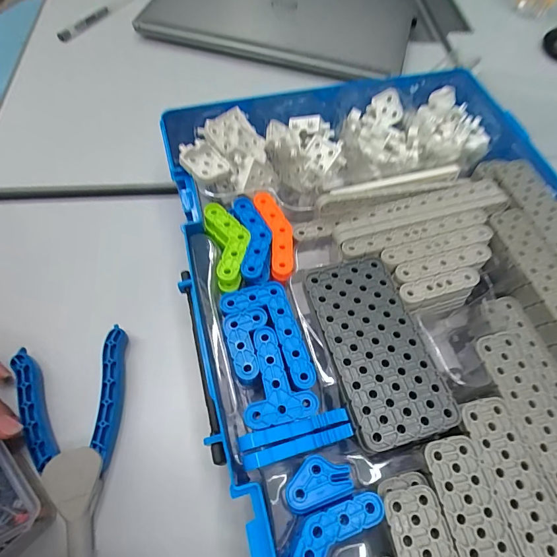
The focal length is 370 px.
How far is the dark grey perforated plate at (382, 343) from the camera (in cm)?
19.8
